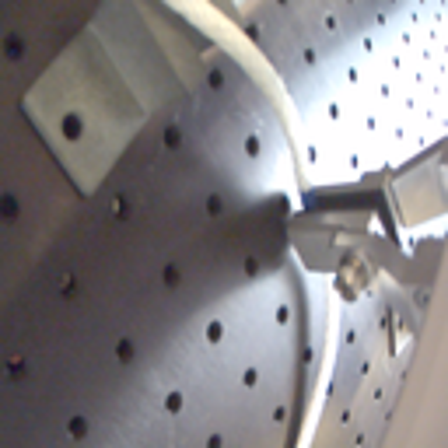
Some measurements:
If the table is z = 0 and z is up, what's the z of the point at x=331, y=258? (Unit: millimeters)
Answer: ~33 millimeters.
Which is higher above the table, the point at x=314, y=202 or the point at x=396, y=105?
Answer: The point at x=314, y=202.
